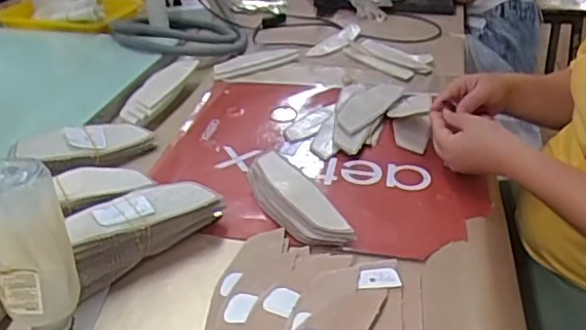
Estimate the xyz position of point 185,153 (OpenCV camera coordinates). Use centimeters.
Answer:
(-13.6, -1.4, 76.0)

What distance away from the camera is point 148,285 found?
0.582 metres

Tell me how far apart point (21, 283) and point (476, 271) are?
0.417 metres

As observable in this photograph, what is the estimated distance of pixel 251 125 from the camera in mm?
845

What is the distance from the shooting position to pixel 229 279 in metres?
0.575

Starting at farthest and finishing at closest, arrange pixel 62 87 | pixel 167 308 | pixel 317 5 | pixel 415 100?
pixel 317 5 > pixel 62 87 > pixel 415 100 > pixel 167 308

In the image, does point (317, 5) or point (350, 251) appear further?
point (317, 5)

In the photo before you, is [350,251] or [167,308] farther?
[350,251]

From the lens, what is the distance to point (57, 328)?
1.673ft

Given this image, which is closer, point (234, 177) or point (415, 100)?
point (234, 177)

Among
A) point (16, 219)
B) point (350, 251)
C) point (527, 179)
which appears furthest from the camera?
point (527, 179)

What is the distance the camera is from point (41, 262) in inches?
18.22

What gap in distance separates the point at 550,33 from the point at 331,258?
70.05 inches

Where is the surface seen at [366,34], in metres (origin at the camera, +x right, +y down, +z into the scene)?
(0.148, -0.262, 1.211)

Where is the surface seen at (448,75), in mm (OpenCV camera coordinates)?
(272, -156, 1053)

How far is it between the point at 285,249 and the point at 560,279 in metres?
0.361

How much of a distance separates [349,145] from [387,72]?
0.996ft

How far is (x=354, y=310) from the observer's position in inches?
21.03

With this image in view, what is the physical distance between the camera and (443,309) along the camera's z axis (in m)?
0.555

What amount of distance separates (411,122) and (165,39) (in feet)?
1.639

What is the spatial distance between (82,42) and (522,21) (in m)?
0.914

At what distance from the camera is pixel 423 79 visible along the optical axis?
100.6 cm

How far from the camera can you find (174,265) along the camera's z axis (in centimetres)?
60.6
